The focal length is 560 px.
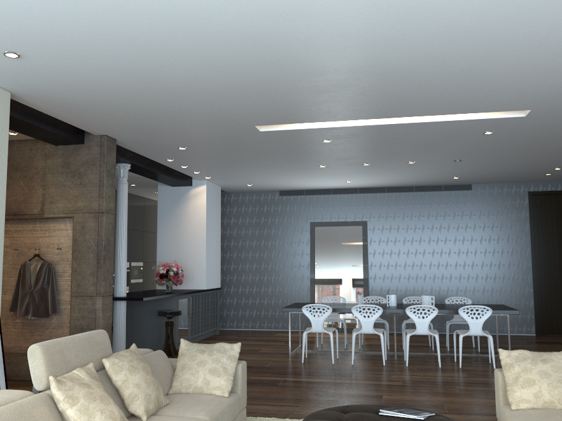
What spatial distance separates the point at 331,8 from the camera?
356 cm

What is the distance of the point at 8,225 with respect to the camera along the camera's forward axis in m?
7.19

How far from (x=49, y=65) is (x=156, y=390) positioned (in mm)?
2688

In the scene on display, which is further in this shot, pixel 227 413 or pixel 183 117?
pixel 183 117

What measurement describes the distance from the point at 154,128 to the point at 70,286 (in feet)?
7.18

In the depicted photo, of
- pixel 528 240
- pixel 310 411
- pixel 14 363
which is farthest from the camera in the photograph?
pixel 528 240

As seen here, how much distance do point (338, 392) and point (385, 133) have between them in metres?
3.13

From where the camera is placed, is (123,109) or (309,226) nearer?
(123,109)

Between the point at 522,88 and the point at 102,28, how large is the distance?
375cm

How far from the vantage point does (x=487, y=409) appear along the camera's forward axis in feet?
17.9

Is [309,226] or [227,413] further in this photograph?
[309,226]

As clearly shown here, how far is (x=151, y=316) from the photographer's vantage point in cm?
925

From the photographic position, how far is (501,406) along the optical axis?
163 inches

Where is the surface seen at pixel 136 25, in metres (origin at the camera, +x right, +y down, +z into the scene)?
(-0.97, -1.25, 3.77)

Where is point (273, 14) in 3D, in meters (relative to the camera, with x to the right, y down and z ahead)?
(-0.05, -1.27, 3.64)

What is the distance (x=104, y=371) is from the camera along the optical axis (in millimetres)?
3759

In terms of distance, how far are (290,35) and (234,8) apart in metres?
0.56

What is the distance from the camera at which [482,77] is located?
4.94m

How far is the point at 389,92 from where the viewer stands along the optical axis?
5328mm

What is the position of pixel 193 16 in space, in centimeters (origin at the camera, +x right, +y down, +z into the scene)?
(-57, -126, 365)

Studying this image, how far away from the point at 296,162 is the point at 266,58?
4554 millimetres

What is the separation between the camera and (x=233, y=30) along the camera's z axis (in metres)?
3.87

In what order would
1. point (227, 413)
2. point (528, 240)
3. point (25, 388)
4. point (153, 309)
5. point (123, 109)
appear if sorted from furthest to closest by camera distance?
point (528, 240), point (153, 309), point (25, 388), point (123, 109), point (227, 413)
